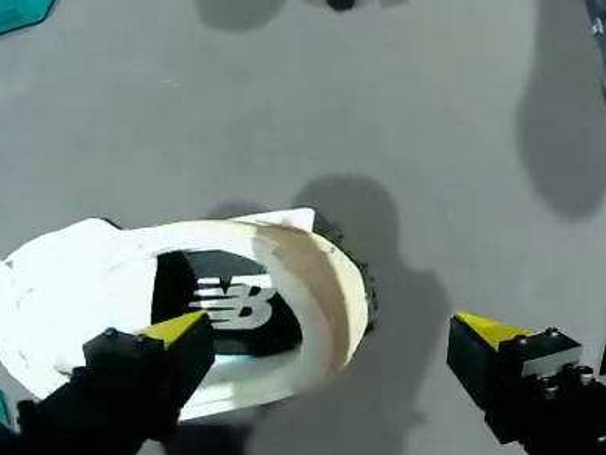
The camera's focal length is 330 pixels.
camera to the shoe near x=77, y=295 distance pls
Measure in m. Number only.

0.209

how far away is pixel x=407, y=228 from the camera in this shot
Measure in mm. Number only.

212

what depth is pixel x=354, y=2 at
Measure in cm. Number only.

21.6

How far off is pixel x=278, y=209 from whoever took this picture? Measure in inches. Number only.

8.4

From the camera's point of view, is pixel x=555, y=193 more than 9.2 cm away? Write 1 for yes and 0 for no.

1

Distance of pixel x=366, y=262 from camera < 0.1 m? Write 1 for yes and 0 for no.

0

